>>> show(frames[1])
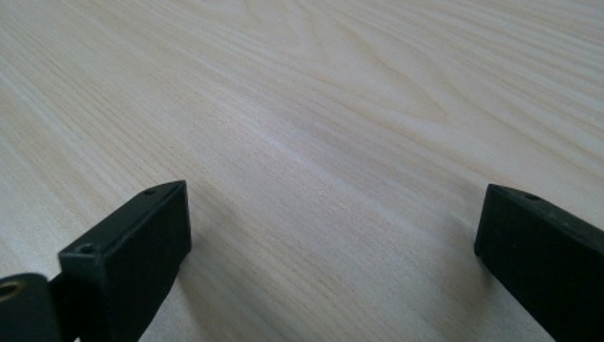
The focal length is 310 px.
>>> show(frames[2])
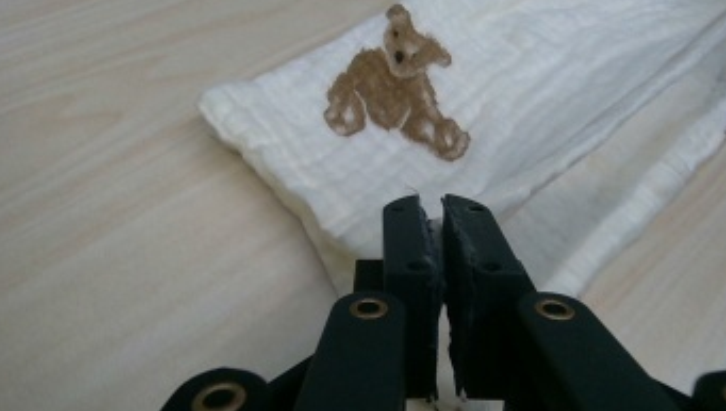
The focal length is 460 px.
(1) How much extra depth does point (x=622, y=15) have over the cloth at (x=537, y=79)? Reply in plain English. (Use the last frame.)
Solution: About 3.2 cm.
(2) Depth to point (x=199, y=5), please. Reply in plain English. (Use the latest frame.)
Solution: Depth: 23.1 cm.
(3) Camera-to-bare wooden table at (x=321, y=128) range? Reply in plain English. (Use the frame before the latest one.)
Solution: Roughly 12.0 cm.
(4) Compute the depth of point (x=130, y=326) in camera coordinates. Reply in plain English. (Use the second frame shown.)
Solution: Close to 14.0 cm.
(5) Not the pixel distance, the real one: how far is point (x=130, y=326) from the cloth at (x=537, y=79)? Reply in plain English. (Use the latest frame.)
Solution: I'd say 18.8 cm.
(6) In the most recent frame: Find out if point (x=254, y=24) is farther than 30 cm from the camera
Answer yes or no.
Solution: No
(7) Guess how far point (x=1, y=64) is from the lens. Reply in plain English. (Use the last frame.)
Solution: The depth is 20.0 cm.
